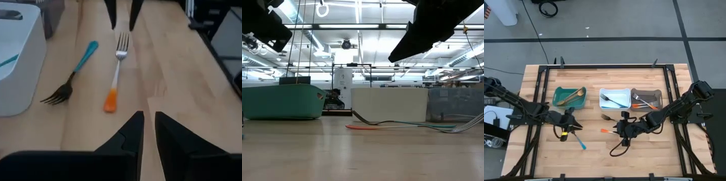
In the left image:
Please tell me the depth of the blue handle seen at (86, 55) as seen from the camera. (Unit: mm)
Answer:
366mm
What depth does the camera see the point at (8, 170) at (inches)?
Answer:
1.4in
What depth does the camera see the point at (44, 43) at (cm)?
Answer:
34.5cm
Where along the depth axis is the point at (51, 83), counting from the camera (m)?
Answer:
0.314m
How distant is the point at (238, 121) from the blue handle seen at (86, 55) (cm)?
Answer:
32.5cm
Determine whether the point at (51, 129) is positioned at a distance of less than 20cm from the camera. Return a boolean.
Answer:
false
